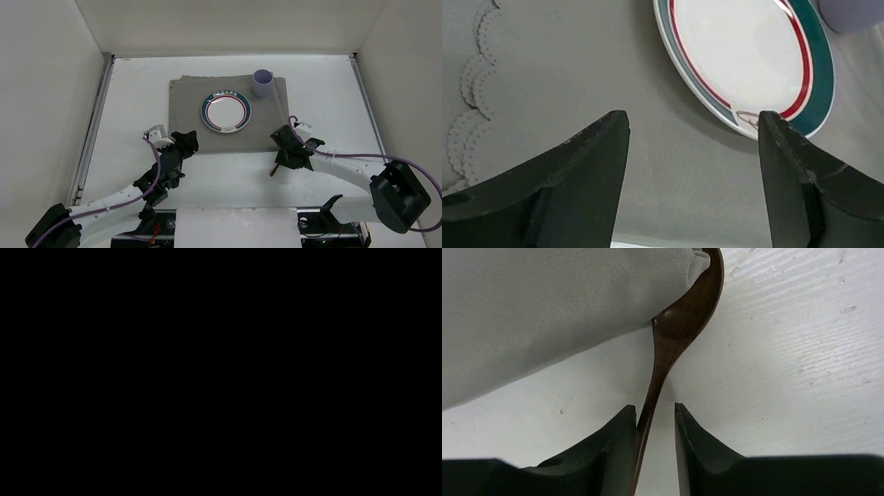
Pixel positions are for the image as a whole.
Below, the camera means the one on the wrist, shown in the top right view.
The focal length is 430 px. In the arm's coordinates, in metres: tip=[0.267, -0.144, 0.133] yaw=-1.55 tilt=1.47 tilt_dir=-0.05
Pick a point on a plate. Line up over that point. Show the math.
Plate: pixel (741, 29)
Going straight down, the gripper lands at: (570, 198)
Error right in the image: about 0.122 m
Error up in the image: about 0.169 m
Image right, in the arm's axes = (cos(yaw), sin(yaw)) = (cos(-1.55), sin(-1.55)) = (0.021, -1.000)
Image up, in the arm's axes = (-sin(yaw), cos(yaw)) = (1.000, 0.021)
Move = error right * image right + error up * image up = 0.122 * (0.021, -1.000) + 0.169 * (1.000, 0.021) = (0.172, -0.118) m
Goal = tip + move = (0.267, -0.144) + (0.172, -0.118) = (0.439, -0.262) m
Distance to move = sqrt(0.172^2 + (-0.118)^2) = 0.209 m
Lined up before moving (within 0.02 m)? 0.209 >= 0.02, so no
